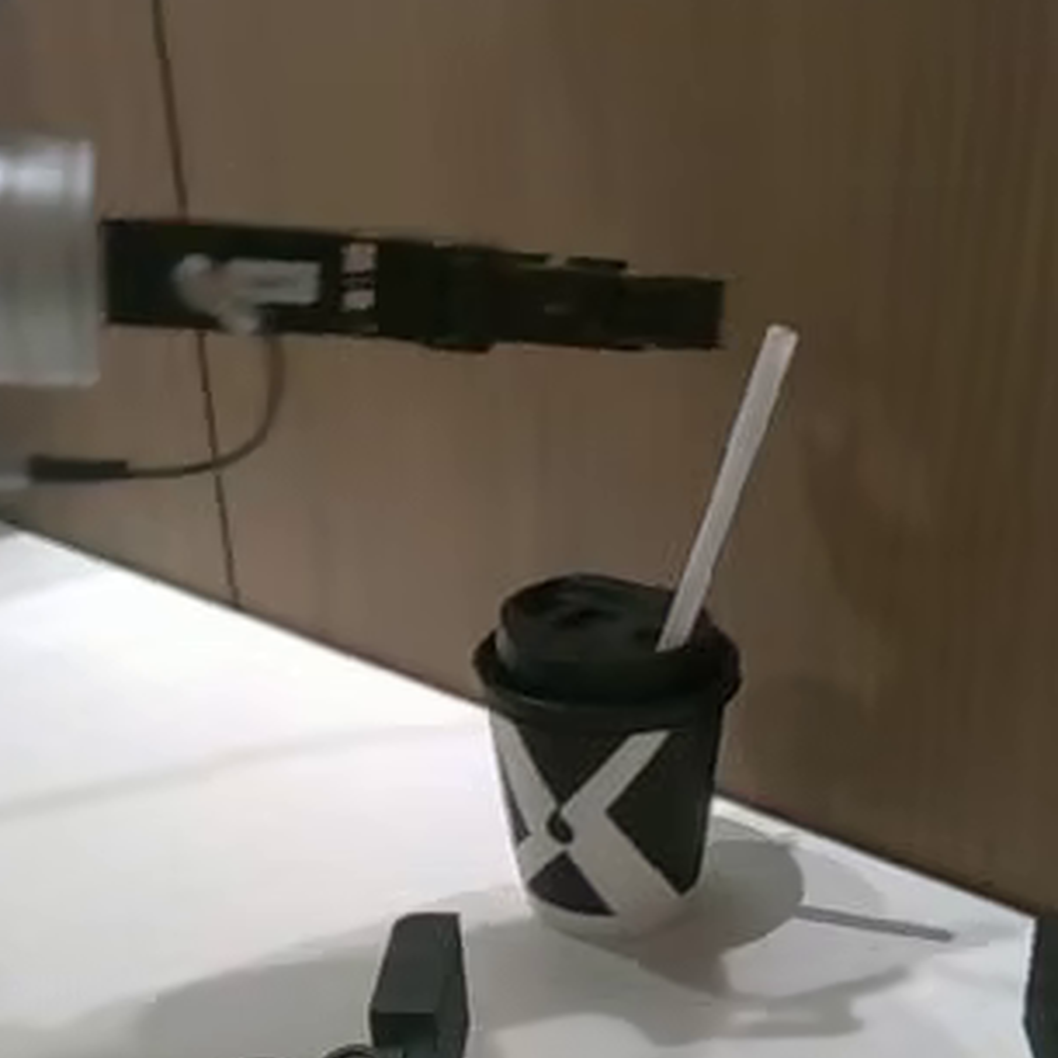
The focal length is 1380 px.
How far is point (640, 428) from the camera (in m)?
0.533
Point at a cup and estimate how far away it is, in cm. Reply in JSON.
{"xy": [605, 719], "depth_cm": 42.6}
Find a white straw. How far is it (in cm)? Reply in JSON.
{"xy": [705, 556], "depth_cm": 42.6}
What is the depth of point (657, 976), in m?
0.456
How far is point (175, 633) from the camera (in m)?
0.727
